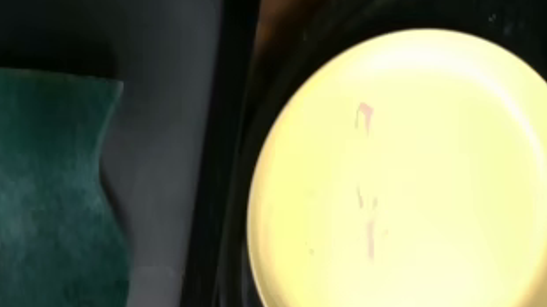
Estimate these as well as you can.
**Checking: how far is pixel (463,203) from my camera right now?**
0.321 metres

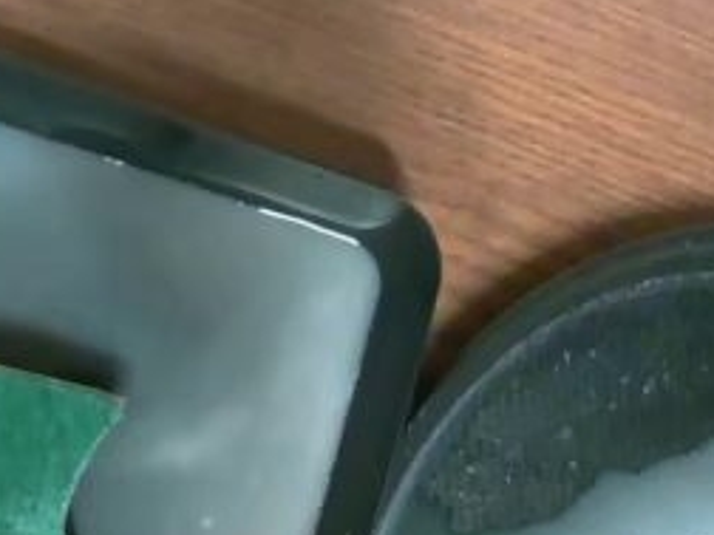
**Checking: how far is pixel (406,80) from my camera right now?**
0.358 metres

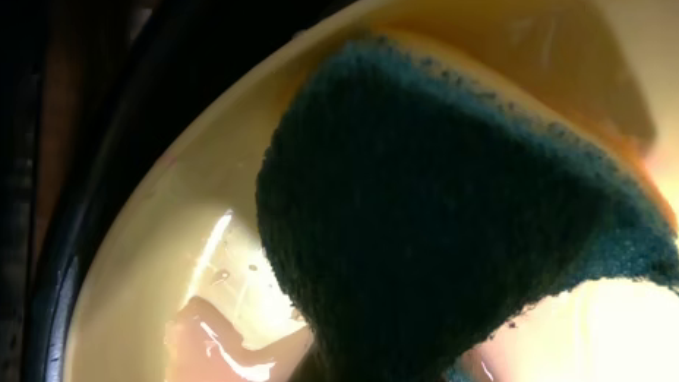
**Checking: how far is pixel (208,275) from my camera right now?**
0.090 metres

